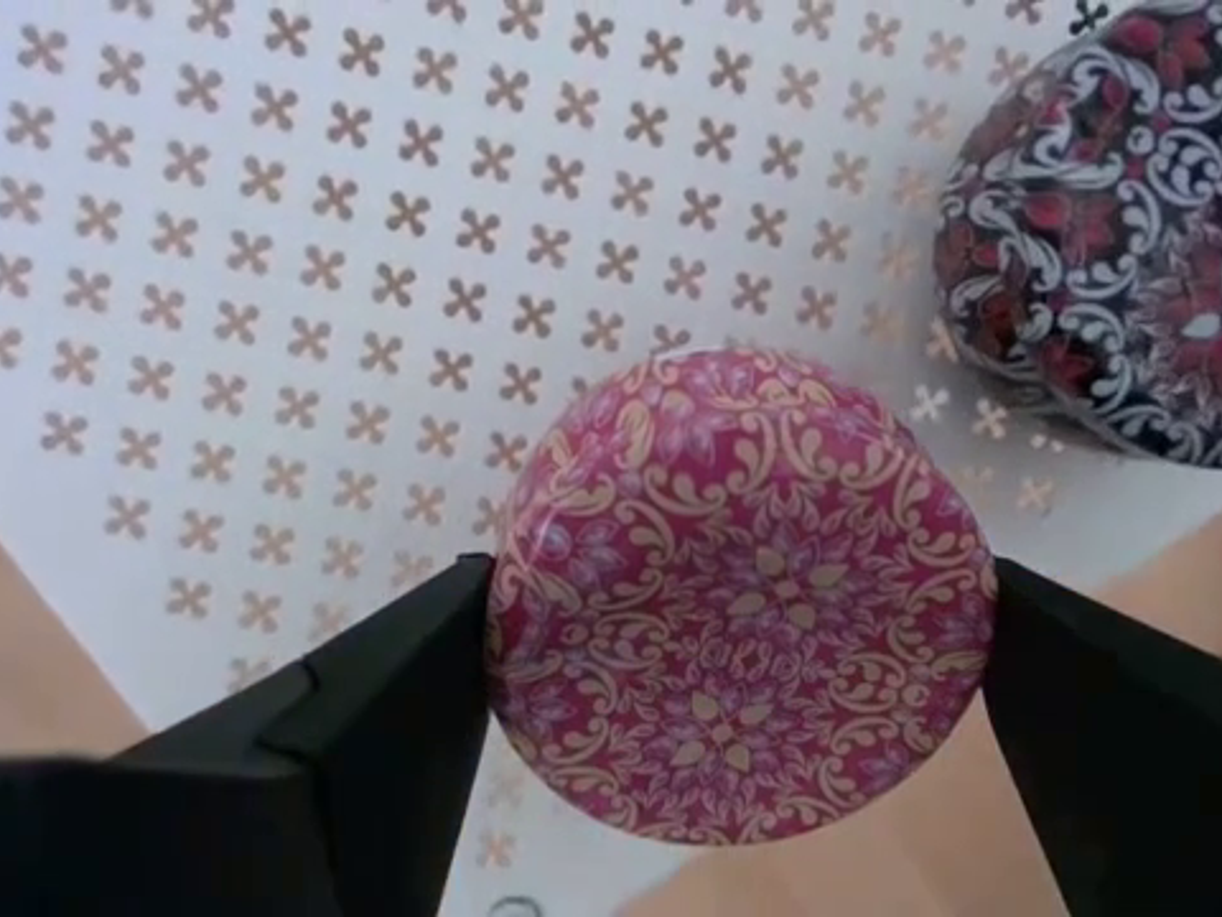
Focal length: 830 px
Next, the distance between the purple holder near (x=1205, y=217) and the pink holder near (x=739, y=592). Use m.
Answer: 0.072 m.
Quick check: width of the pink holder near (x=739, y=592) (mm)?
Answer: 55 mm.
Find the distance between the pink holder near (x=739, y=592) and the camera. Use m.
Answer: 0.086 m.
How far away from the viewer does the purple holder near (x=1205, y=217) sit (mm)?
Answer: 97 mm.
